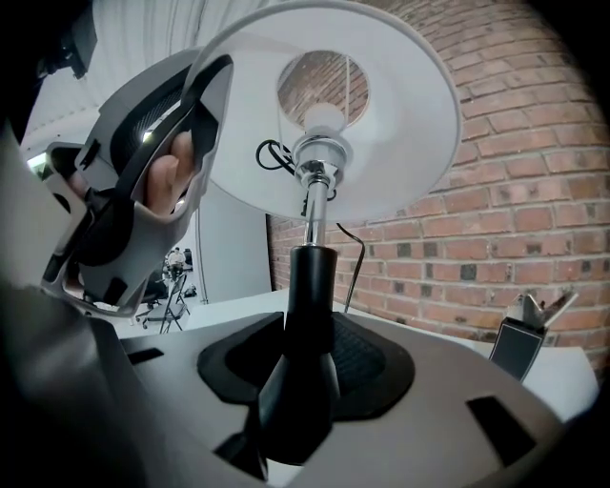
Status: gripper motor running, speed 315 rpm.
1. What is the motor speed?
315 rpm
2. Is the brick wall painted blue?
No, the bricks are reddish-brown.
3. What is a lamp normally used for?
A lamp is normally used to light up a space.
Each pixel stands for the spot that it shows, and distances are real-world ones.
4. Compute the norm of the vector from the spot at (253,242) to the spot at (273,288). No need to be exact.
Approximately 17 in.
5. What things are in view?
There is a lamp with a white shade, a brick wall, a white table, a dark holder with items in it, a black cord, and gripper parts with a hand in one.
